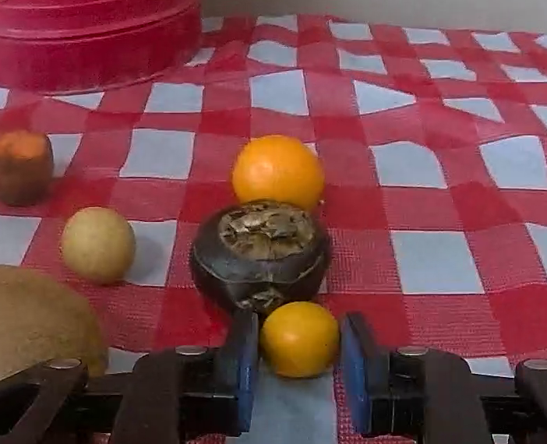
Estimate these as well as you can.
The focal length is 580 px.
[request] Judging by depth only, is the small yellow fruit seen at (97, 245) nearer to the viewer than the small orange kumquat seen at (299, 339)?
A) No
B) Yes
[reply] A
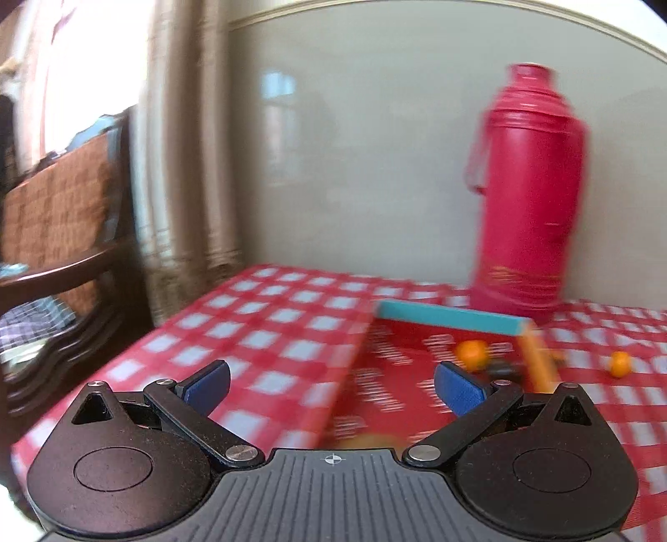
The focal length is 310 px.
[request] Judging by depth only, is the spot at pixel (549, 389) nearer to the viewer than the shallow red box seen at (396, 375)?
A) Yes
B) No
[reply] A
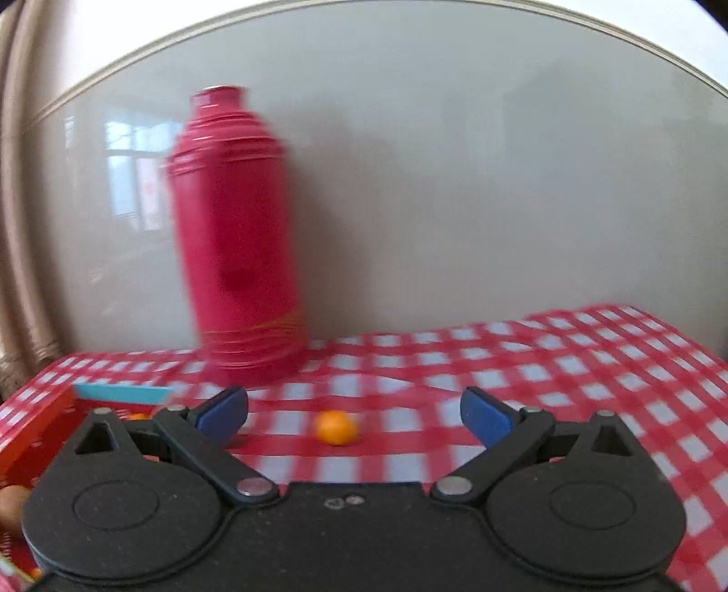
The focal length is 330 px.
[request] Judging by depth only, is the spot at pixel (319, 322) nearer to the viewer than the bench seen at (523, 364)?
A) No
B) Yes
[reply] A
